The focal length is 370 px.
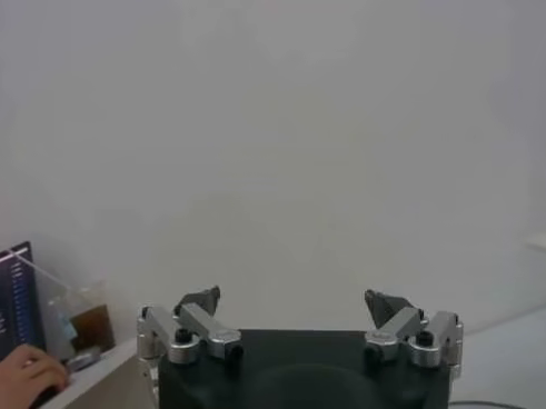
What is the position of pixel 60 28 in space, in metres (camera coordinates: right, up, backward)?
(-0.408, 0.338, -0.705)

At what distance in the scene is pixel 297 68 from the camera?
0.643 m

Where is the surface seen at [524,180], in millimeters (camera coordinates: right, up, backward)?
(420, 40, -597)

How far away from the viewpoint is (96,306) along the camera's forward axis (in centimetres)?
68.7

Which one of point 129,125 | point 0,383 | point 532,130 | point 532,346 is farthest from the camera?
point 129,125

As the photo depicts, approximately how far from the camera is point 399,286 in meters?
0.635

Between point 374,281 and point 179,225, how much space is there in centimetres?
37.1

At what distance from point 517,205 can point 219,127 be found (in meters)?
0.530

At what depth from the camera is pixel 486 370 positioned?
1.634ft

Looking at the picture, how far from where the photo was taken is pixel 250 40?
0.653 metres

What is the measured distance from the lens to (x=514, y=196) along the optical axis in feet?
1.969

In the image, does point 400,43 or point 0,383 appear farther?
point 400,43

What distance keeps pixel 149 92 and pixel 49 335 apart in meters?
0.497

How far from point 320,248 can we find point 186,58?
1.391 feet

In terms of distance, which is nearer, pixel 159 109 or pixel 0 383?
pixel 0 383

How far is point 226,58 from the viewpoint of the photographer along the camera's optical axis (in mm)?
661

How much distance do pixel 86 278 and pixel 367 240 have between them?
1.804ft

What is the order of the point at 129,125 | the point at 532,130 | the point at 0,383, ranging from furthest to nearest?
the point at 129,125
the point at 532,130
the point at 0,383

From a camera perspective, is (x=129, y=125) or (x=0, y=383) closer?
(x=0, y=383)

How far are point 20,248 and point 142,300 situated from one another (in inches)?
10.50

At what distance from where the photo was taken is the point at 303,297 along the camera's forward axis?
2.174 ft

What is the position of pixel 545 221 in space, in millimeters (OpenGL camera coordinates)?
(454, -29, -594)

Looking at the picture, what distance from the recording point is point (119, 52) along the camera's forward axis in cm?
69.2
